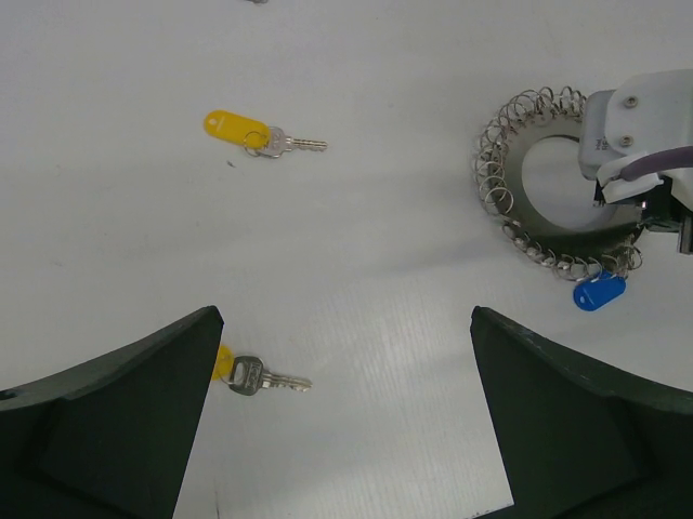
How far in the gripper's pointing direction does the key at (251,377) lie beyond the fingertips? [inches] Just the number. 1.4
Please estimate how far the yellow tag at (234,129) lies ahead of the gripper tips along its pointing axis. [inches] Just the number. 7.6
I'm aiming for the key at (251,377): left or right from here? left
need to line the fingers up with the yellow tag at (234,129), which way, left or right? left
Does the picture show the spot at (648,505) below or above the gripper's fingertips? below
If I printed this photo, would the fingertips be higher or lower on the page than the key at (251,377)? higher
